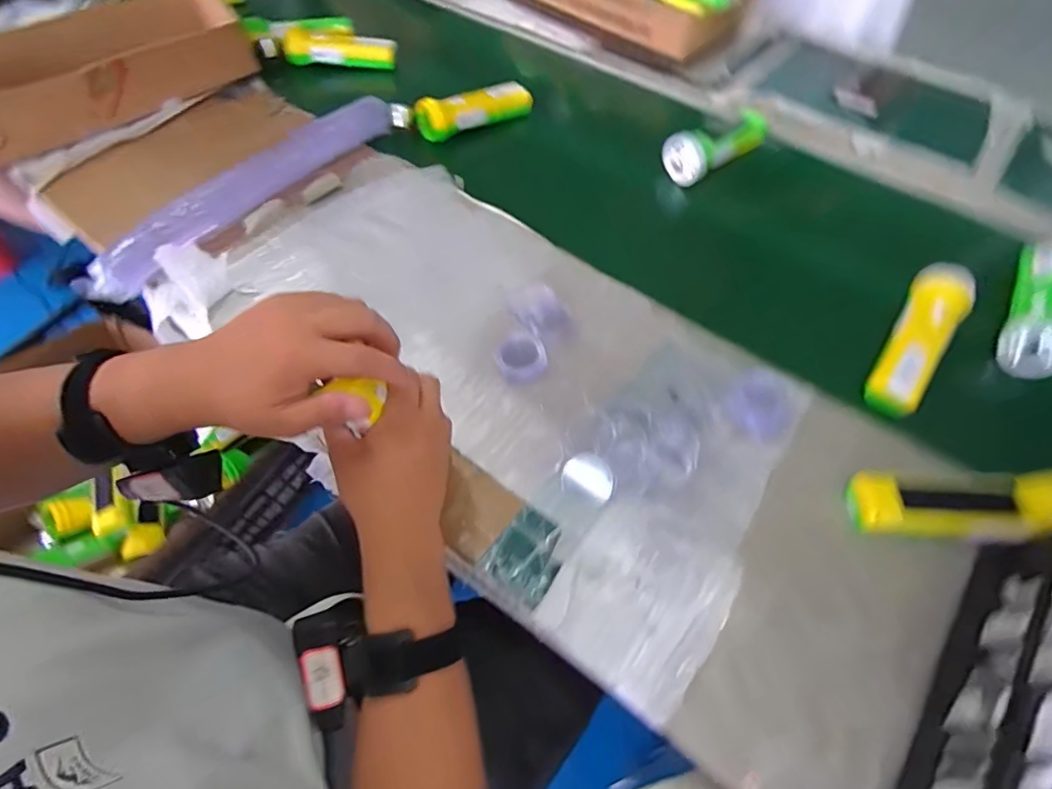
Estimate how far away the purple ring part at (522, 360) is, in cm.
49.7
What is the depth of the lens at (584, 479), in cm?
44.1
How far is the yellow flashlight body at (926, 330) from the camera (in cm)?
50.6
